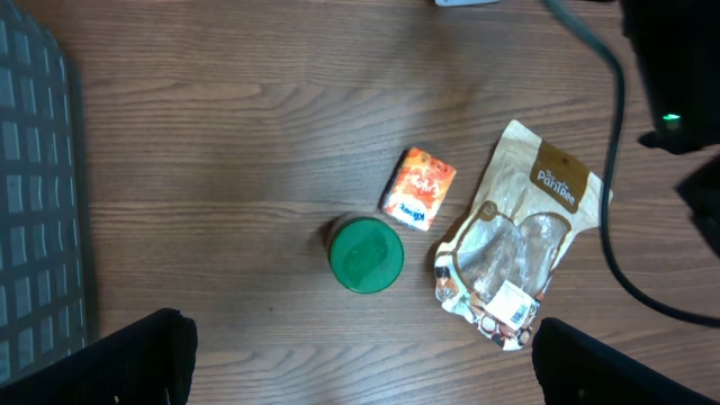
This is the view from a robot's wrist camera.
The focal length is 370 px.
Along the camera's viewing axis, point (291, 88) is 15.2 inches out.
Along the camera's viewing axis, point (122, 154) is 14.5 inches out.
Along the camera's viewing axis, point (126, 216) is 14.6 inches out.
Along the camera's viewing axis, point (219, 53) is 14.7 inches out.
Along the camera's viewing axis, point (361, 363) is 16.1 inches out.
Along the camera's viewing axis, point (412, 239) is 16.1 inches out.
